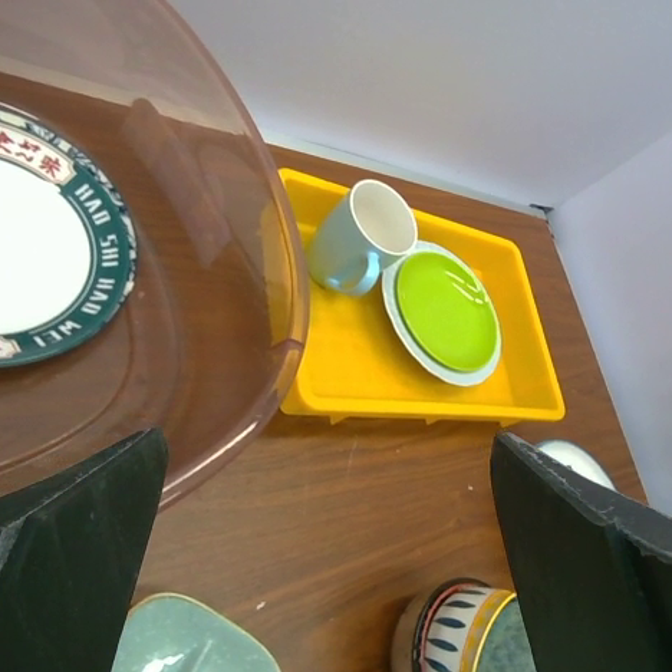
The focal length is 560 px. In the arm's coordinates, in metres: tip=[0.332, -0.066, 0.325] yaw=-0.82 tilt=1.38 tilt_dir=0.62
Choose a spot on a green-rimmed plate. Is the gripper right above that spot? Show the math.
Green-rimmed plate: at (13, 243)
Spot straight below the gripper: (83, 567)
Gap right in the picture ≈ -0.101 m
Gap up in the picture ≈ 0.220 m
Picture right, in the arm's axes = (cos(yaw), sin(yaw)) = (cos(-0.82), sin(-0.82)) = (0.682, -0.731)
Picture up, in the arm's axes = (-sin(yaw), cos(yaw)) = (0.731, 0.682)
Move = gap right × picture right + gap up × picture up = -0.101 × (0.682, -0.731) + 0.220 × (0.731, 0.682) = (0.092, 0.224) m
Goal = tip + move = (0.332, -0.066) + (0.092, 0.224) = (0.424, 0.158) m
Length of the move = √(0.092² + 0.224²) = 0.242 m
Lined up (within 0.02 m)? 0.242 ≥ 0.02, so no
